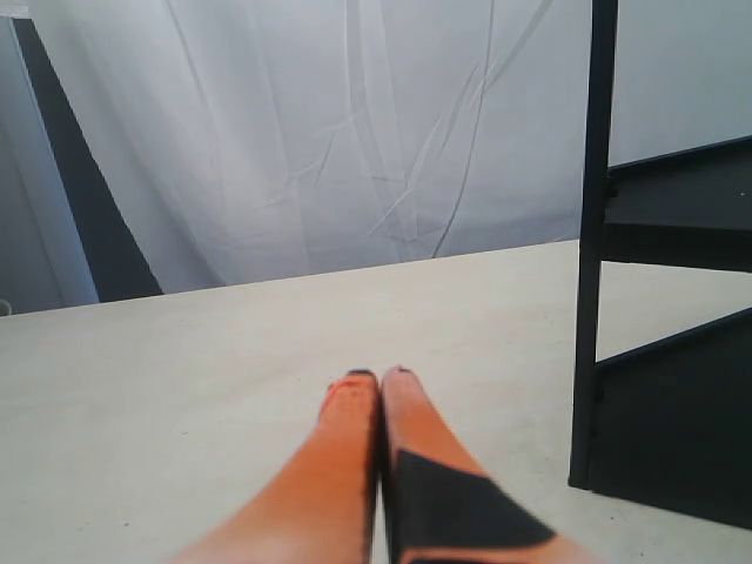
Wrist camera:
L/R offset to the rack post at column 593, row 235 from the tips?
[A] right by 113 mm
[B] left by 113 mm
[A] right by 113 mm
